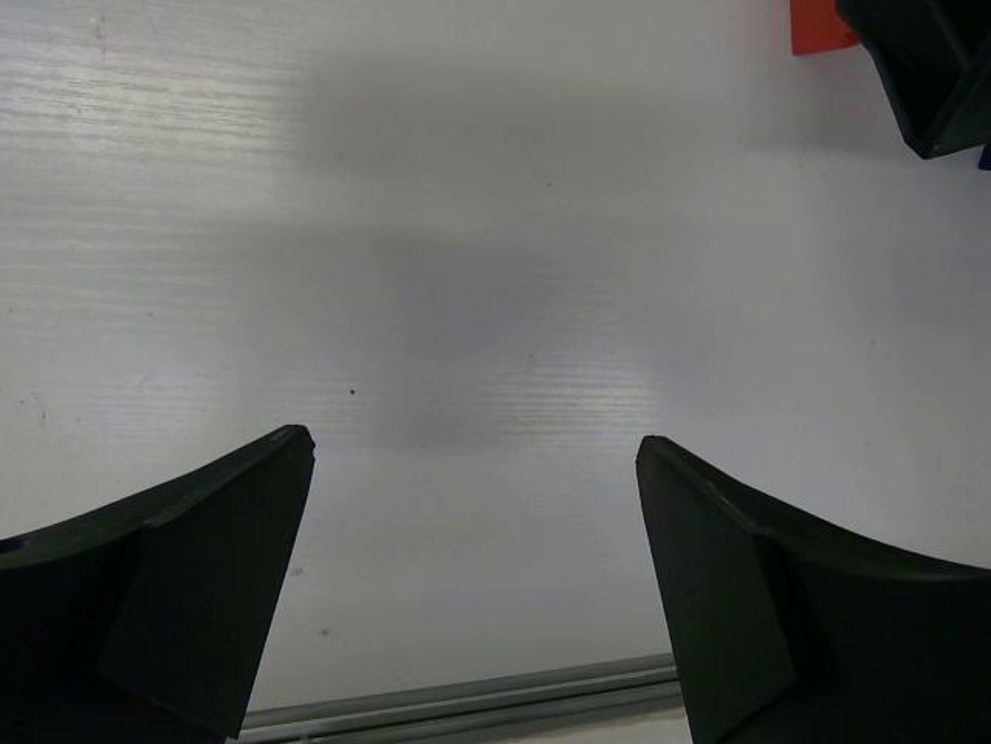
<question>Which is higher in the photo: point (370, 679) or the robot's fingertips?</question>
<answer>the robot's fingertips</answer>
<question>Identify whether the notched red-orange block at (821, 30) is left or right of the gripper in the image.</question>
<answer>right</answer>
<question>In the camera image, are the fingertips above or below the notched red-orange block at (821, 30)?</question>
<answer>below</answer>
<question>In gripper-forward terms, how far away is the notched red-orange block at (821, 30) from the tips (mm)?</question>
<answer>169 millimeters</answer>
